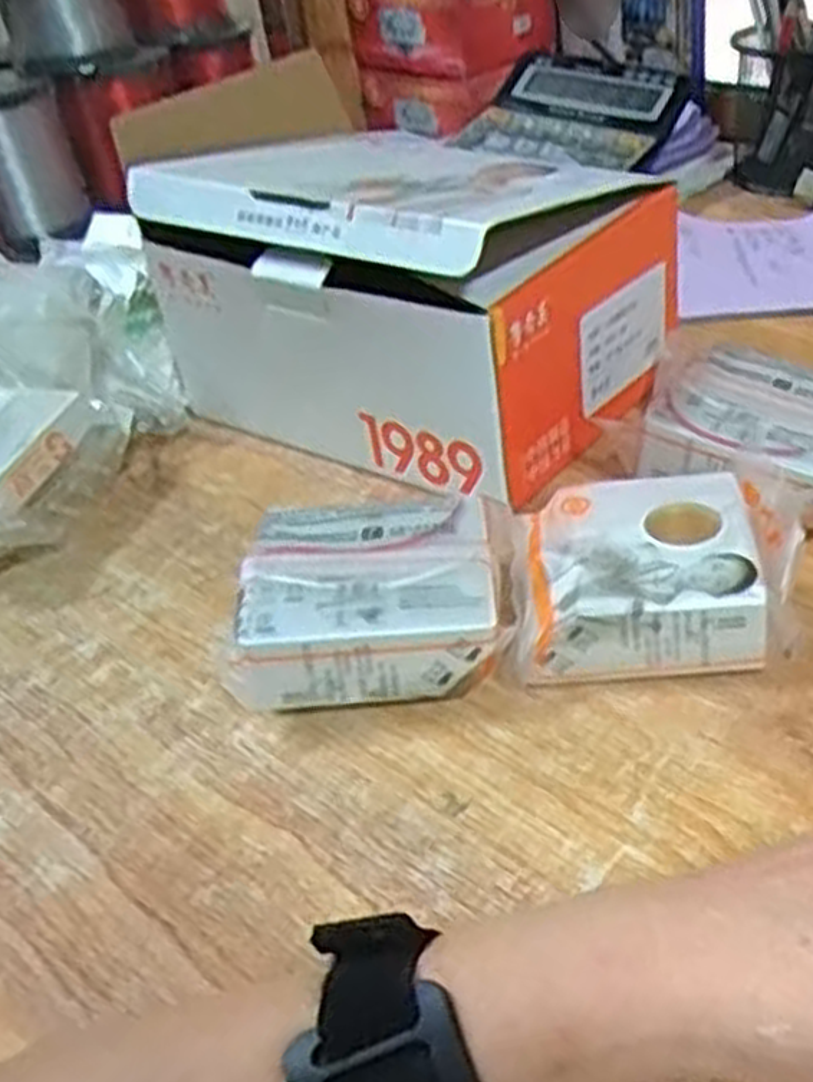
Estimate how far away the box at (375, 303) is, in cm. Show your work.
Opposite edges: (111, 125), (672, 329)
Physical size: about 28.7 cm
Apparent size = sqrt((672 - 111)^2 + (329 - 125)^2) = 597 px
Focal length: about 1110 px
Depth = focal length * physical size / apparent size = 1110 * 28.7 / 597 = 53.4 cm
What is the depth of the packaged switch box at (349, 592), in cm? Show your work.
Opposite edges: (232, 617), (513, 615)
Physical size: about 10.4 cm
Apparent size = sqrt((513 - 232)^2 + (617 - 615)^2) = 281 px
Depth = focal length * physical size / apparent size = 1110 * 10.4 / 281 = 41.1 cm
